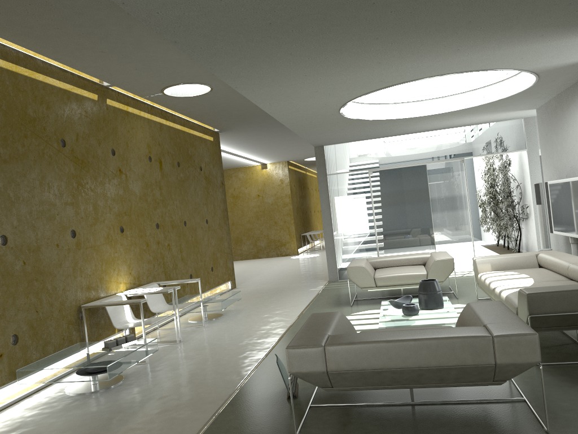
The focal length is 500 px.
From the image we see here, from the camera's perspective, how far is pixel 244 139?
11812 mm

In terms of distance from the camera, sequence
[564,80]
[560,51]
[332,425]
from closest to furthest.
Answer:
[332,425] → [560,51] → [564,80]

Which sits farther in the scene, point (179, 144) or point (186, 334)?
point (179, 144)

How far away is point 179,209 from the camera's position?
27.1 feet

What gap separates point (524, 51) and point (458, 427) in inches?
141

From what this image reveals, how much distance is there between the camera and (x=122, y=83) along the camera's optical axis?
21.1 ft

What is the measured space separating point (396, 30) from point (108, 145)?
4.05 meters

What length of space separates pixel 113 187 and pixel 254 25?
370 cm

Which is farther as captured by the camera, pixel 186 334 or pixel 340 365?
pixel 186 334

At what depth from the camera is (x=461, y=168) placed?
9.37 meters

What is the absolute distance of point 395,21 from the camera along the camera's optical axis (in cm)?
363

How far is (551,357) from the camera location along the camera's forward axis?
161 inches

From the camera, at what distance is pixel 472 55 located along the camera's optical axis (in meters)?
4.74

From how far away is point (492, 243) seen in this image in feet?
44.4

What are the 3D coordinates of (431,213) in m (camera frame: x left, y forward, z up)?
(-2.71, 9.51, 0.06)

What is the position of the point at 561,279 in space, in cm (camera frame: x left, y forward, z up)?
(-284, 521, -65)

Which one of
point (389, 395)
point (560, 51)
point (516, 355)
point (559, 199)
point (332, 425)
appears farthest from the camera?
point (559, 199)

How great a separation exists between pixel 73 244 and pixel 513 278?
15.9 ft

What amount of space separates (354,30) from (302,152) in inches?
464

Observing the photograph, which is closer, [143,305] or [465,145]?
[143,305]

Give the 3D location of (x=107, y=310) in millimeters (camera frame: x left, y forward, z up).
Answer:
(2017, 5563, -1038)

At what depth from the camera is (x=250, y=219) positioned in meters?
17.7

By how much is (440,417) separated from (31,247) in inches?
155
